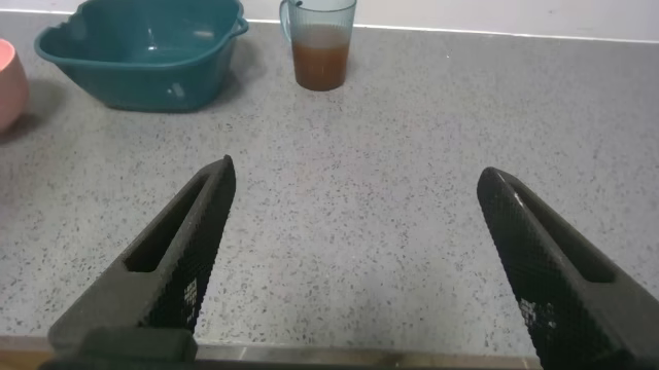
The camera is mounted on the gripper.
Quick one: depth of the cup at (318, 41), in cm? That's 40.3 cm.
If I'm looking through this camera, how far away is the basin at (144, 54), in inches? The camera is 19.5 in from the basin at (144, 54).
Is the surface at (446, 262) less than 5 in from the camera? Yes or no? no
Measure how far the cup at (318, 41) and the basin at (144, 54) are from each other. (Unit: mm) Roughly 279 mm.
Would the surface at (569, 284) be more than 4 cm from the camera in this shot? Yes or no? yes
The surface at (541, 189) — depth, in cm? Depth: 34.7 cm.
